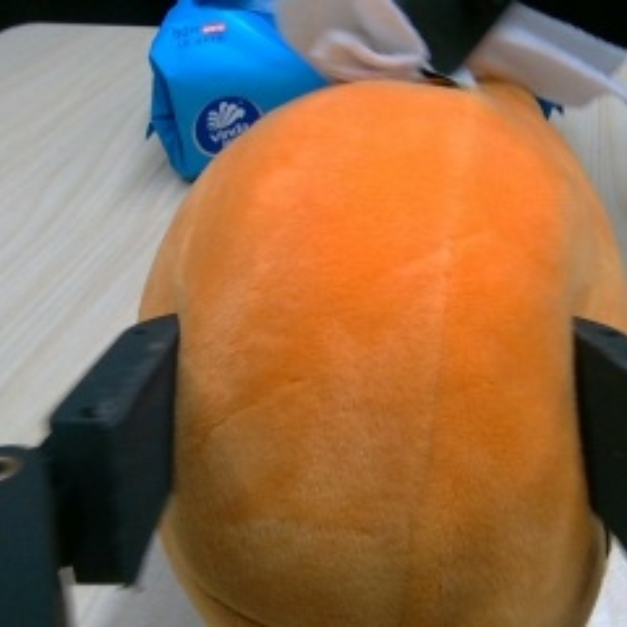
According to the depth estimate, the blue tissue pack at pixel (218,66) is 27 cm from the camera.
